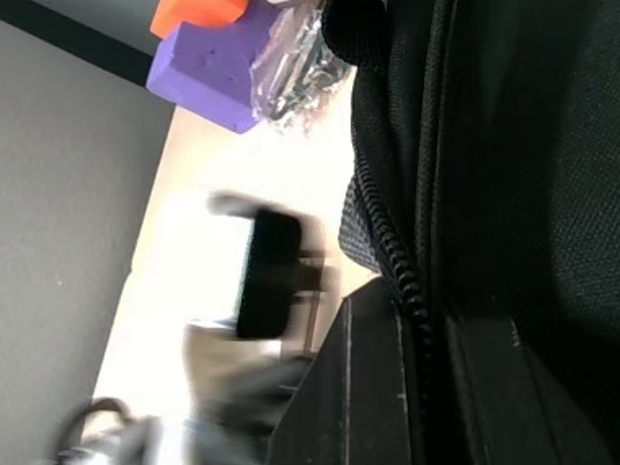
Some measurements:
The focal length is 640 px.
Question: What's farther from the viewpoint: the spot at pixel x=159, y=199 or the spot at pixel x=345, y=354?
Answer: The spot at pixel x=159, y=199.

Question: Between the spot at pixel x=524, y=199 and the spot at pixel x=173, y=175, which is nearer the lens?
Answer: The spot at pixel x=524, y=199.

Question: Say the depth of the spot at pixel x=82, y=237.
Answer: 30.6 inches.

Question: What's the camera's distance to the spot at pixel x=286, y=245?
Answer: 6.0 inches.

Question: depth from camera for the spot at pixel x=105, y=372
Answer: 26.5 inches.

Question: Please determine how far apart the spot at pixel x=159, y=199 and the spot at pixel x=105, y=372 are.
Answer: 7.4 inches.

